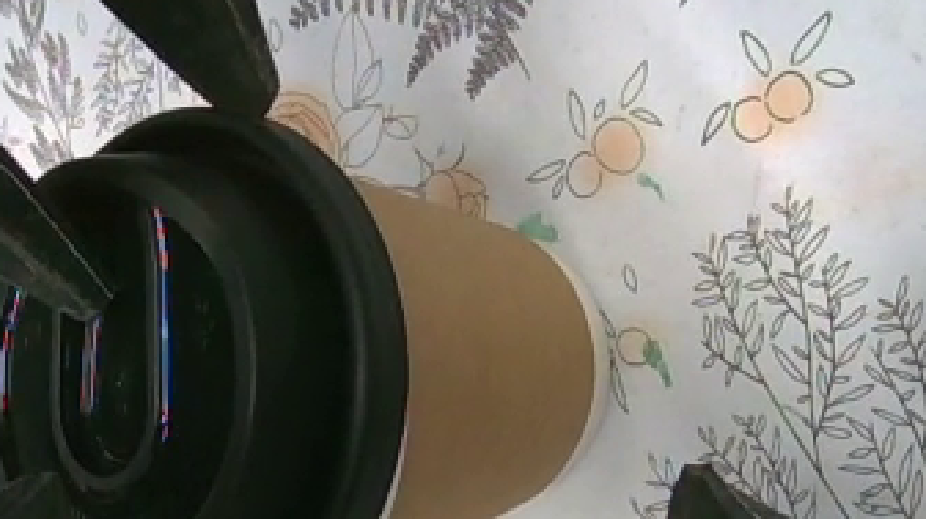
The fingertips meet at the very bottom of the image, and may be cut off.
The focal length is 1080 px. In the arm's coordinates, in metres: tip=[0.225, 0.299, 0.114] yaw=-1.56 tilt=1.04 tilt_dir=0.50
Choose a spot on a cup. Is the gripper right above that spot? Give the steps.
Cup: pixel (331, 374)
Where the gripper would land: (380, 497)
Offset right in the picture: about -0.007 m
Offset up in the picture: about 0.017 m
Picture right, in the arm's axes = (cos(yaw), sin(yaw)) = (cos(-1.56), sin(-1.56)) = (0.011, -1.000)
Picture up, in the arm's axes = (-sin(yaw), cos(yaw)) = (1.000, 0.011)
Move = offset right * picture right + offset up * picture up = -0.007 * (0.011, -1.000) + 0.017 * (1.000, 0.011) = (0.017, 0.007) m
New position = tip + move = (0.225, 0.299) + (0.017, 0.007) = (0.242, 0.306) m
Distance to move = sqrt(0.017^2 + 0.007^2) = 0.018 m
Lined up (within 0.02 m)? 0.018 < 0.02, so yes
